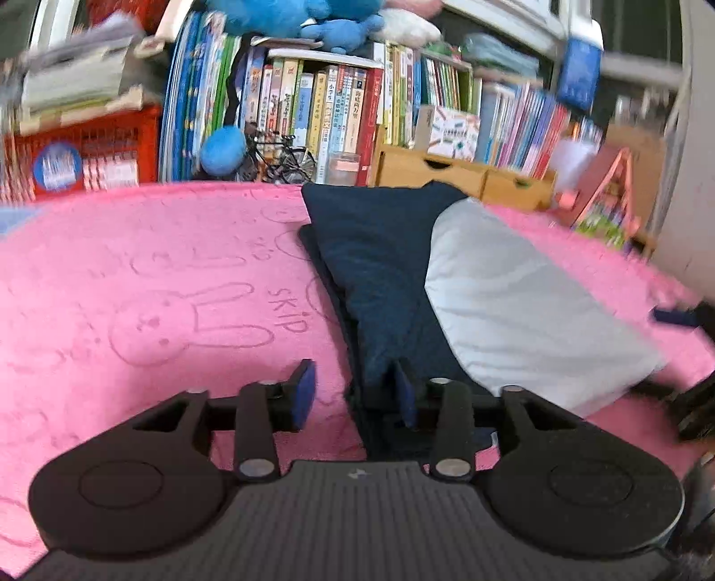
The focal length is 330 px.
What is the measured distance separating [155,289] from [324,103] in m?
0.445

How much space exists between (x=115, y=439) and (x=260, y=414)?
0.126 feet

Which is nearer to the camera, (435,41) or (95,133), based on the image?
(95,133)

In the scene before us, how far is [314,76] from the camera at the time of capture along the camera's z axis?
485 mm

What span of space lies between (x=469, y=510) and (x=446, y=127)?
2.056 feet

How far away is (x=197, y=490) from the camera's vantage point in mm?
49

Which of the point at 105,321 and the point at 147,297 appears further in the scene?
the point at 147,297

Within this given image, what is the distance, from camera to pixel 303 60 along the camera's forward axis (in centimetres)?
44.8

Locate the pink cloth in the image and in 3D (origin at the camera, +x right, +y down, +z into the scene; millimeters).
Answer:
(157, 268), at (-157, -17, 231)

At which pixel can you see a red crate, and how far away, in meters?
(85,152), 0.340 meters

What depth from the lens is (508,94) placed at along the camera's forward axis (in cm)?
57.0

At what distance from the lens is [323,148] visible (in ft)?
1.786

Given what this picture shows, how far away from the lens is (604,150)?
539mm

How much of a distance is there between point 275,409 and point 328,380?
7.6cm

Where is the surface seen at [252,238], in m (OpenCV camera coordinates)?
(-0.100, -0.050, 0.309)

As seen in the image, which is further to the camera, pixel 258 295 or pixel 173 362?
pixel 258 295

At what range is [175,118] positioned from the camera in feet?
1.278

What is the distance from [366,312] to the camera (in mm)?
175

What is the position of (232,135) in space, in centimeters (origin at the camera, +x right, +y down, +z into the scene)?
(-18.0, -22.6, 42.6)
